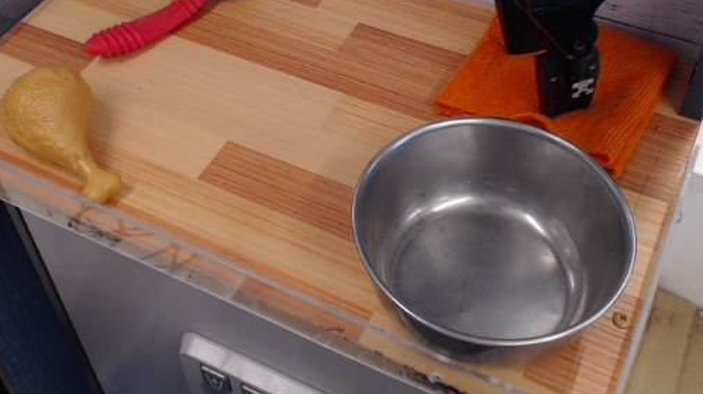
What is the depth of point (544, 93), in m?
0.444
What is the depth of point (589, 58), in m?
0.427
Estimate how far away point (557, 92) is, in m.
0.438
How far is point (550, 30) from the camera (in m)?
0.422
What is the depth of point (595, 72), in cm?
43.4
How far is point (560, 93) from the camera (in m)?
0.453
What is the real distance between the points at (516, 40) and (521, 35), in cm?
0.4
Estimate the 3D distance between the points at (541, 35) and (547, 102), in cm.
3.5
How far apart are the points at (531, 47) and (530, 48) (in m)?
0.001
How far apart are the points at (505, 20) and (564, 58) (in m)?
0.072
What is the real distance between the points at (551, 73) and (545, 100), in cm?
2.3
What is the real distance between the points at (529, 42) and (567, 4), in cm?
7.4
